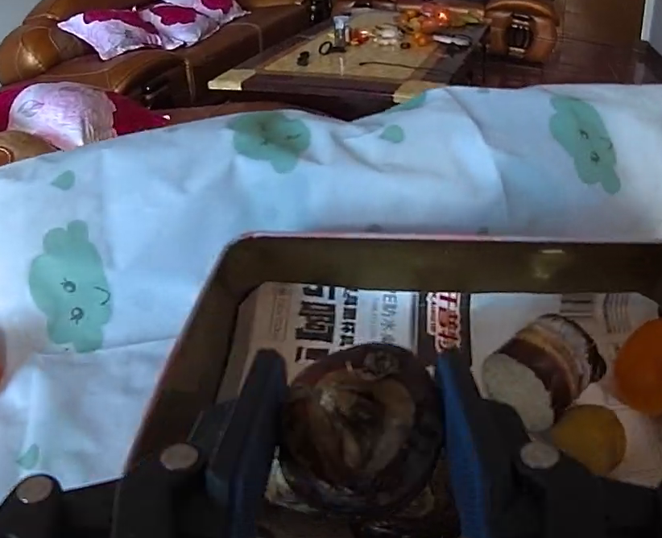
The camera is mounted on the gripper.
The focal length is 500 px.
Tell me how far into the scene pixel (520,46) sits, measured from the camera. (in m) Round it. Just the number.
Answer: 2.80
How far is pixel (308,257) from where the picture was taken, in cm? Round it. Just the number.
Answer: 20
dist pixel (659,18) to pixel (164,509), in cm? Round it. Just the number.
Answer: 450
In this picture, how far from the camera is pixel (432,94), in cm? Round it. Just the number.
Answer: 27
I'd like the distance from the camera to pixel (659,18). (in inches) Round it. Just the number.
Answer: 118
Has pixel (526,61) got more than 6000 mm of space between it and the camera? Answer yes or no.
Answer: no
